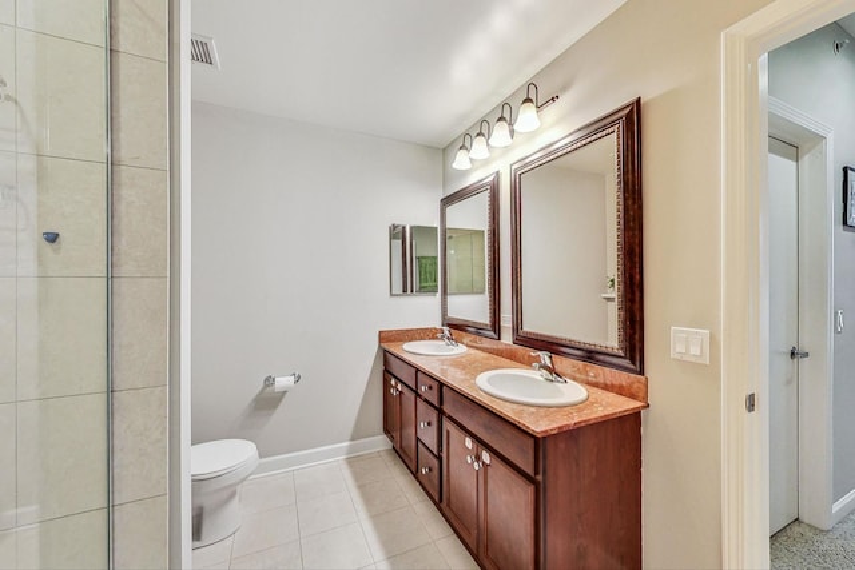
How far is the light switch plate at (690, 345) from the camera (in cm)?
119.2
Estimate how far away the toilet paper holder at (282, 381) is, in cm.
233.0
